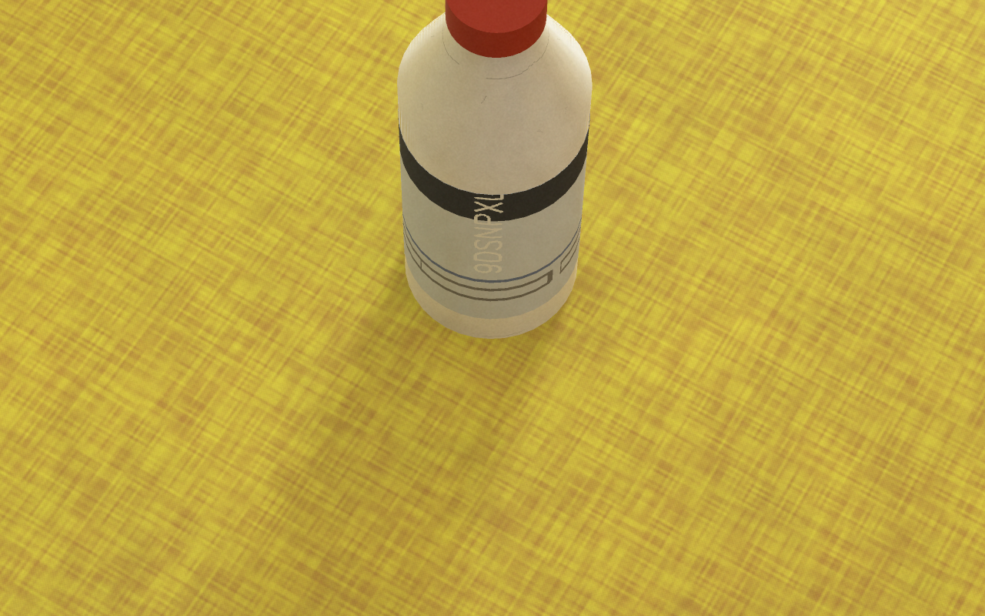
(1) How far is pixel (x=456, y=133) from where the picture was taken?
Solution: 760 mm.
(2) From where this photo was taken, how far away is the bottle @ (x=492, y=165)?
Solution: 764 mm.
(3) Estimate how far pixel (x=456, y=133) lies from the bottle @ (x=492, y=165) in the physical scene.
Solution: 15 mm.
(4) How far from the camera would you say pixel (x=506, y=509) is?
Solution: 837 mm.
(5) Can you tell how far pixel (x=297, y=203) is from the camera?
Solution: 890 mm.
(6) Pixel (x=495, y=325) — depth?
Solution: 857 mm.
